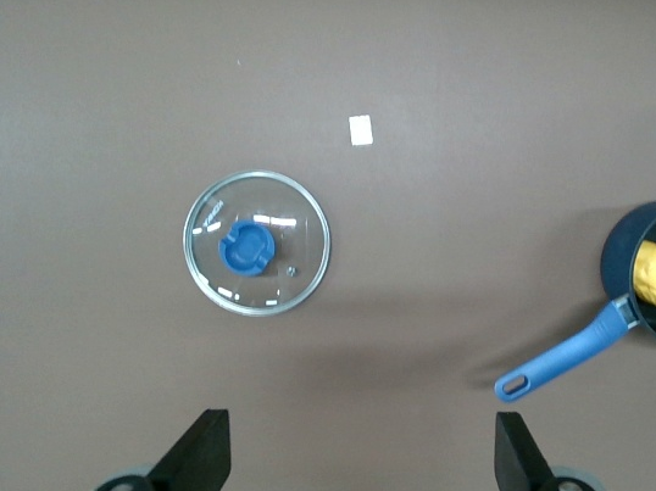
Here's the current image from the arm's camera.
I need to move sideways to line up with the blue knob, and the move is 14.9 cm left.
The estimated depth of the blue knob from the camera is 51.3 cm.
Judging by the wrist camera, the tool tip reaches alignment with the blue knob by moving up.
